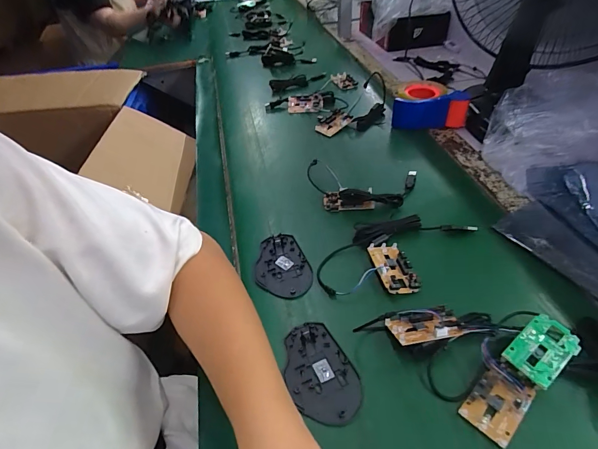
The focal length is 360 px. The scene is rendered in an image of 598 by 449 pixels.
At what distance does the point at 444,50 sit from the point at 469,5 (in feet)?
1.793

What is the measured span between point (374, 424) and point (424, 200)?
14.19 inches

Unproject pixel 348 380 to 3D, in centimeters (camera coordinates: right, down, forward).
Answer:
(5.1, 16.3, 37.4)

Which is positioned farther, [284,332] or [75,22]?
[75,22]

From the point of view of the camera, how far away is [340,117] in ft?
2.584

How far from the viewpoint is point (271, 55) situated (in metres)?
1.099

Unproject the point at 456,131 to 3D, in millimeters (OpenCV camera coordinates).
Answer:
(325, -191, 740)

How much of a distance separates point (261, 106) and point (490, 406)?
0.753 meters

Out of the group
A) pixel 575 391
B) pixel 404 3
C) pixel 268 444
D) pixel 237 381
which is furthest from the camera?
pixel 404 3

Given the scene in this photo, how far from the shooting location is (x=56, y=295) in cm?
24.4

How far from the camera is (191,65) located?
1.196 m

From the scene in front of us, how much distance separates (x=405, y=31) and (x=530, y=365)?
3.544ft

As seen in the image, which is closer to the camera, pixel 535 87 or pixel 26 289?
pixel 26 289

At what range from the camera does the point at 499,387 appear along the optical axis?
0.359m

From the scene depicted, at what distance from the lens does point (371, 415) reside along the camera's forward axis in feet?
1.159

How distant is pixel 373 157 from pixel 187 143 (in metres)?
0.433

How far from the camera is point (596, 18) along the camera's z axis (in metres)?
0.556

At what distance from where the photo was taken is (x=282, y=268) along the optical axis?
19.27 inches

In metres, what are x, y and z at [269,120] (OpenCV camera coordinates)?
(-0.071, -0.248, 0.857)

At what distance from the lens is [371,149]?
72.3 centimetres

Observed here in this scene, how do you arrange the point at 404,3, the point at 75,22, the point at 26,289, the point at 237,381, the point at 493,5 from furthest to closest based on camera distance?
1. the point at 75,22
2. the point at 404,3
3. the point at 493,5
4. the point at 237,381
5. the point at 26,289

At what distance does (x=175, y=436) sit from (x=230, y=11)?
1852 mm

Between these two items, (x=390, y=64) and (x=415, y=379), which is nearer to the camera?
(x=415, y=379)
